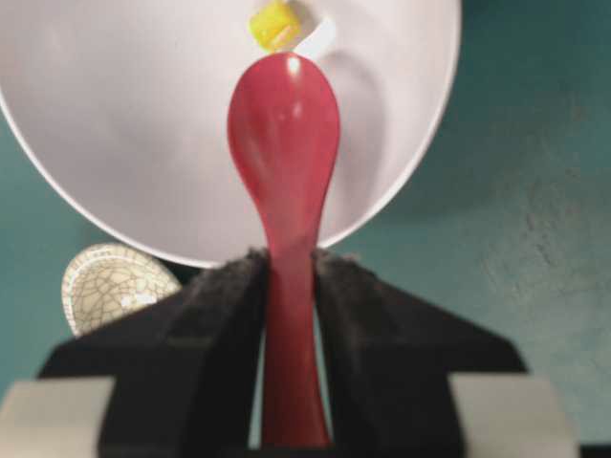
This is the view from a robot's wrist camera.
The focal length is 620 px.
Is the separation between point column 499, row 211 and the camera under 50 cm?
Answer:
yes
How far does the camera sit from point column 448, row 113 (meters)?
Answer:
about 0.245 m
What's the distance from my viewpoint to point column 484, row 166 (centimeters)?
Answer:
about 25.1 cm
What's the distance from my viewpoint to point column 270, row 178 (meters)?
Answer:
about 0.169 m
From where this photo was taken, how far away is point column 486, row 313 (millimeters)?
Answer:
about 275 mm
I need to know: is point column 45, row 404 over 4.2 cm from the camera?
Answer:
yes
